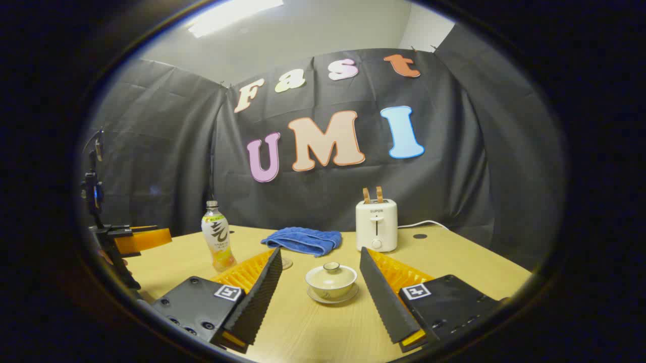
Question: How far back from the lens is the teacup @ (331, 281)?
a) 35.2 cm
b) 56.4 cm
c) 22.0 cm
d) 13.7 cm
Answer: c)

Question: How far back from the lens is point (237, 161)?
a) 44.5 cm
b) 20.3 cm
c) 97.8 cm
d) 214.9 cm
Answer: c)

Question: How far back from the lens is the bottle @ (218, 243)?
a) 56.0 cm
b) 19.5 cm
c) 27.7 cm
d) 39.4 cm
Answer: c)

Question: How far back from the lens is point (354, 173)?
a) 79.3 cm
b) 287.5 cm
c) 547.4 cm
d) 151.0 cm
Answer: a)

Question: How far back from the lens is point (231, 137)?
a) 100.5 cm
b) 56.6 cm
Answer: a)

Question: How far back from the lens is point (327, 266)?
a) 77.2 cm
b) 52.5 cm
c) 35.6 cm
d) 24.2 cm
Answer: d)

